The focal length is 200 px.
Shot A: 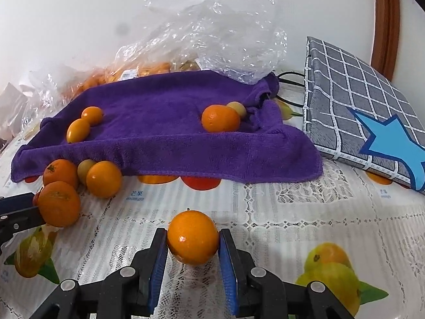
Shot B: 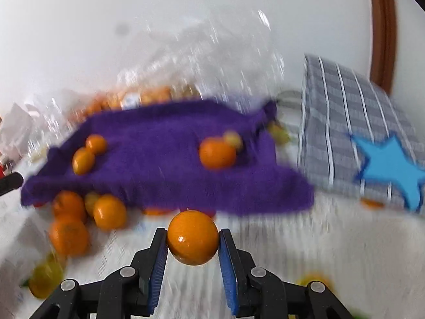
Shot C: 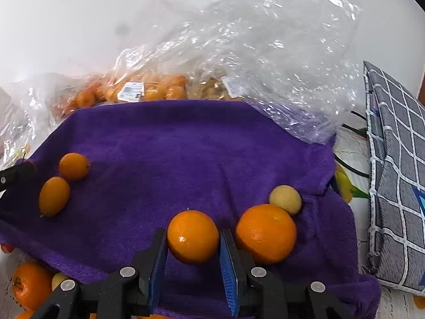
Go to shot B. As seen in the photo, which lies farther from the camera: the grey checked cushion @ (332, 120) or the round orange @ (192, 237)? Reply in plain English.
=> Of the grey checked cushion @ (332, 120) and the round orange @ (192, 237), the more remote from the camera is the grey checked cushion.
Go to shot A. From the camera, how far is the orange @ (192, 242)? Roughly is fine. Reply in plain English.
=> The orange @ (192, 242) lies at roughly 101 millimetres from the camera.
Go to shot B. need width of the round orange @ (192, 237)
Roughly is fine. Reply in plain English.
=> The width across the round orange @ (192, 237) works out to 29 millimetres.
